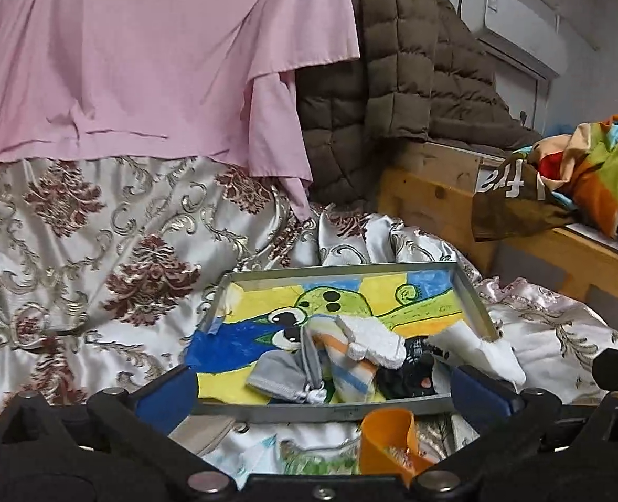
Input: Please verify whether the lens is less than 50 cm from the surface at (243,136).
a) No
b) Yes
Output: a
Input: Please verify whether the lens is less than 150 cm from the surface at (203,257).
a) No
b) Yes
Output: b
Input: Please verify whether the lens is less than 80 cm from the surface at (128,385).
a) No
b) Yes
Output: b
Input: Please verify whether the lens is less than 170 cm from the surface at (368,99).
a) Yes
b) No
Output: a
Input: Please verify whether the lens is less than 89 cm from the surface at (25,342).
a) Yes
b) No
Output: a
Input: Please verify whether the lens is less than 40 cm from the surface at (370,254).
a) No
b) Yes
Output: a
